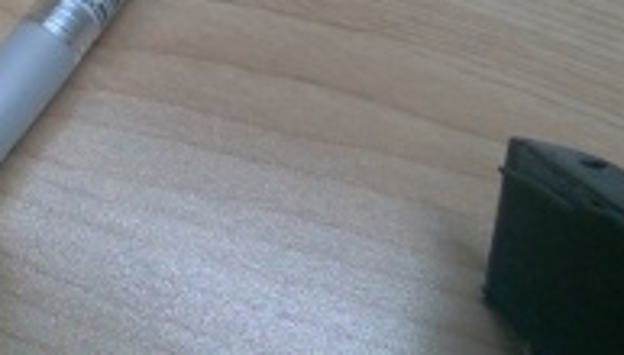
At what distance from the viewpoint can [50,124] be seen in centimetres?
11.0

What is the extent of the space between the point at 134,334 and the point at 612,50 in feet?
0.32

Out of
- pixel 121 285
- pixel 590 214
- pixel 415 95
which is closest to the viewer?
pixel 590 214

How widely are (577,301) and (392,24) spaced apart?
6.5 centimetres

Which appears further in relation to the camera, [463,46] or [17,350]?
[463,46]

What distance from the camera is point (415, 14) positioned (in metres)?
0.13

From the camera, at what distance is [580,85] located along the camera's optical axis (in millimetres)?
132

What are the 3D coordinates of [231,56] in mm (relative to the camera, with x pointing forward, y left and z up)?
(122, 14, 21)

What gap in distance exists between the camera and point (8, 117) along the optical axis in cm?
10.3

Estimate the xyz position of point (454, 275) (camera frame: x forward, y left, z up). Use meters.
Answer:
(0.112, -0.020, -0.014)

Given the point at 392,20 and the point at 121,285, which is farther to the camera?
the point at 392,20

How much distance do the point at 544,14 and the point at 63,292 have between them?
9.9 cm

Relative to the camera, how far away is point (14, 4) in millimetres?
119

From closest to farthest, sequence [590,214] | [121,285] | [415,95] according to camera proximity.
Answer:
[590,214] < [121,285] < [415,95]

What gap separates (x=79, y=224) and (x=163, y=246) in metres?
0.01

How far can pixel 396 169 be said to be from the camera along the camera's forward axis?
0.12 meters

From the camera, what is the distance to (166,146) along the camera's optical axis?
0.11m

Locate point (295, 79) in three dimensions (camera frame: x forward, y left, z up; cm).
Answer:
(12.2, 0.3, 1.7)

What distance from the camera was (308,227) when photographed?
111 millimetres

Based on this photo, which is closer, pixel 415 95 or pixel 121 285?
pixel 121 285

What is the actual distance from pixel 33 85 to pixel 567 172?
7.6 cm

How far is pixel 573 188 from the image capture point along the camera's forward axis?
82 millimetres

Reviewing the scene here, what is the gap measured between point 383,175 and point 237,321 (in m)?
0.03
